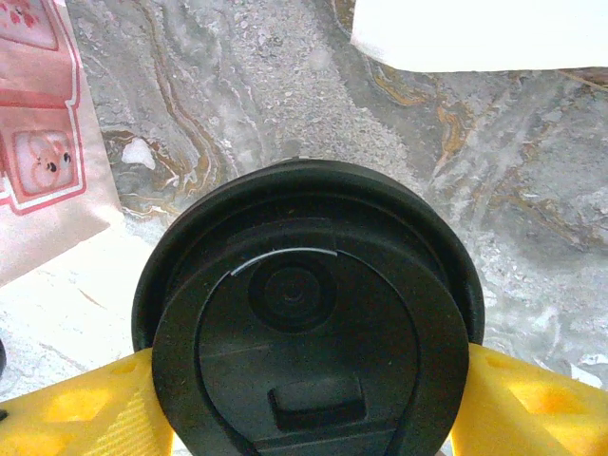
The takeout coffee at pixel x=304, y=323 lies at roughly 8.1 cm from the camera.
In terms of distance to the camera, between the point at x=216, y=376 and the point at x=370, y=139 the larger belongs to the point at x=370, y=139.
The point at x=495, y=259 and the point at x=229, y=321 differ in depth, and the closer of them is the point at x=229, y=321.
